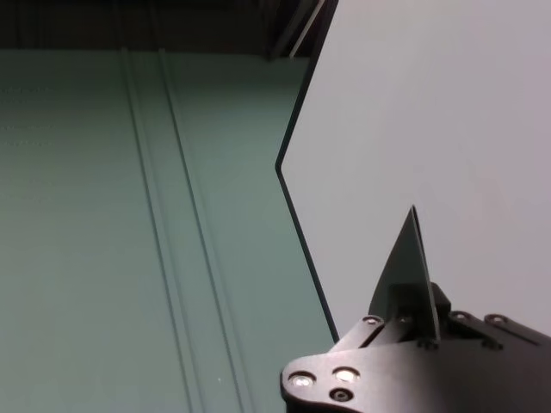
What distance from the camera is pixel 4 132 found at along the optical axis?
60.83 inches

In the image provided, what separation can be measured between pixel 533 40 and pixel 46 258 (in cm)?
126.4

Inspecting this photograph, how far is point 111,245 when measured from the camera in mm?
1388

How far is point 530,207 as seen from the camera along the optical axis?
0.339 m

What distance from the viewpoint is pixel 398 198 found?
18.84 inches

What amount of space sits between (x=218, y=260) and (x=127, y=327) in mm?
299

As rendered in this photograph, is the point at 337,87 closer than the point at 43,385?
Yes

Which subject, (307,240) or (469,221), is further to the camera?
(307,240)

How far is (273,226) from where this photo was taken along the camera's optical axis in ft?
5.109

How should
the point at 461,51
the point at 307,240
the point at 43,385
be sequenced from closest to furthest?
1. the point at 461,51
2. the point at 307,240
3. the point at 43,385

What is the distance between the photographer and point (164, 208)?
4.934 feet

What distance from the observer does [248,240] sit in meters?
1.501

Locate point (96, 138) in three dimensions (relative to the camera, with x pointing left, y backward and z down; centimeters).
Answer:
(57.5, -161.5, -23.3)

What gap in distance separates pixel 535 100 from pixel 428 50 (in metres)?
0.120

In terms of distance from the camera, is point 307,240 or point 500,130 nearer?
point 500,130

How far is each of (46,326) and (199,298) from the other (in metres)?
0.359

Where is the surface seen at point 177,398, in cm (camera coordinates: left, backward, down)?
(23.7, -118.0, 41.6)

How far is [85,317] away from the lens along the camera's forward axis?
4.099 feet

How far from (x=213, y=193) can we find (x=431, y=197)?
1.198m

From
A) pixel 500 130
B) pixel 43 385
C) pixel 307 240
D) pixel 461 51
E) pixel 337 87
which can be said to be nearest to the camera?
pixel 500 130

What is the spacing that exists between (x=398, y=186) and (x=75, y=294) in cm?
103.3

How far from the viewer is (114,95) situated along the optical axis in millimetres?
1754

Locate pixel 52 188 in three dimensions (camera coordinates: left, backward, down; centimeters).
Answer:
(64.0, -145.9, -7.2)
